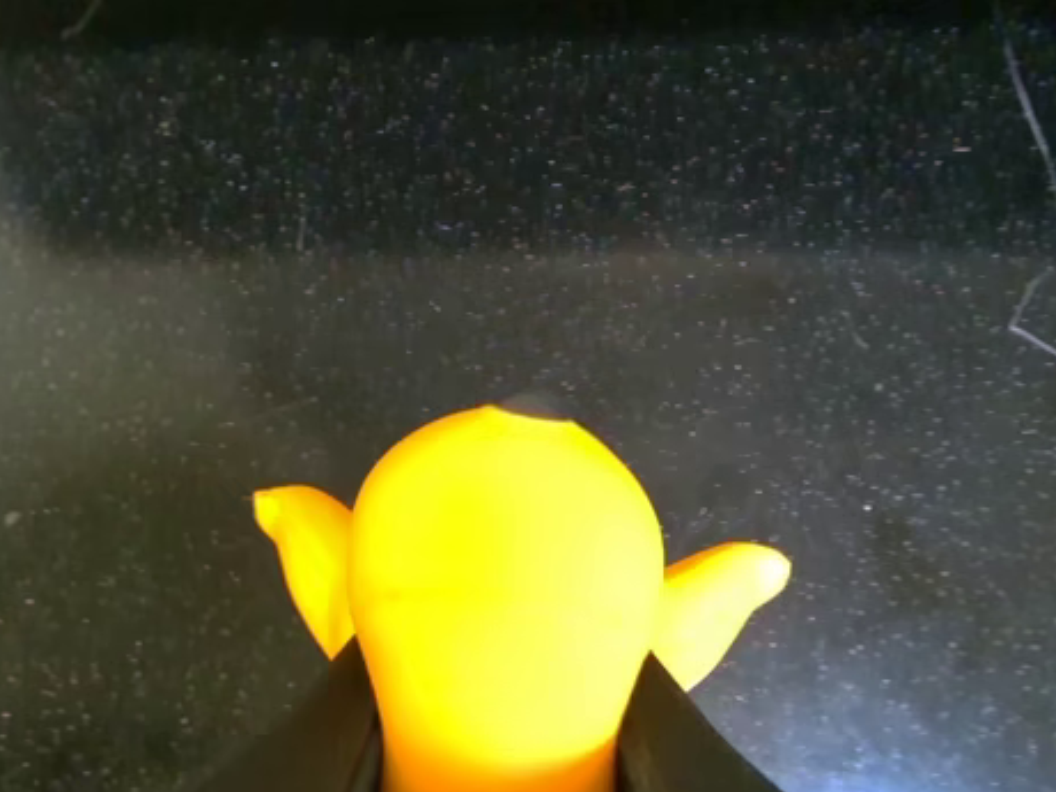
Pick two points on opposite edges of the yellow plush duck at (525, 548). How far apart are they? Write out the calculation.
True span ≈ 4.0 cm
Opposite edges: (470, 411), (614, 766)
Apparent span = √((614 − 470)² + (766 − 411)²) = 383 px
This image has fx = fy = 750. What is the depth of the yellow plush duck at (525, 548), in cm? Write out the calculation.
Distance = focal length × true span ÷ apparent span = 750 × 4.0 ÷ 383 = 7.8 cm
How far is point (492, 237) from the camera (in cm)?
23.4
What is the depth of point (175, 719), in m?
0.199
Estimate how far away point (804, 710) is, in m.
0.187
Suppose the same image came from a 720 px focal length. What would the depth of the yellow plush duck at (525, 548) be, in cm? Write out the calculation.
Distance = focal length × true span ÷ apparent span = 720 × 4.0 ÷ 383 = 7.5 cm
